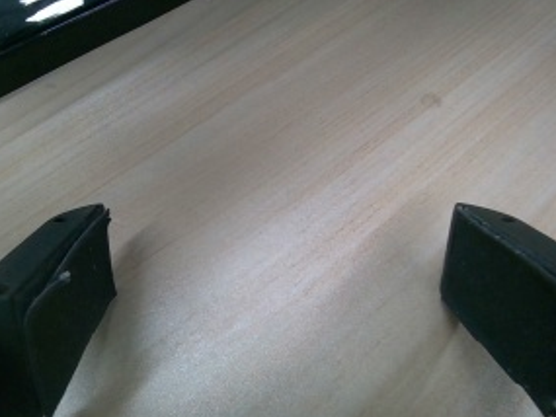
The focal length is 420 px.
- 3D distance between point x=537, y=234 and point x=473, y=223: 1.0 cm
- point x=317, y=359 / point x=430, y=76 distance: 9.7 cm
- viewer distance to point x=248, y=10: 14.9 cm
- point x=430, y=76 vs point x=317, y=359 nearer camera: point x=317, y=359
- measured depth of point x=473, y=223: 8.4 cm
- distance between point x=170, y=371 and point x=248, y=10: 12.1 cm
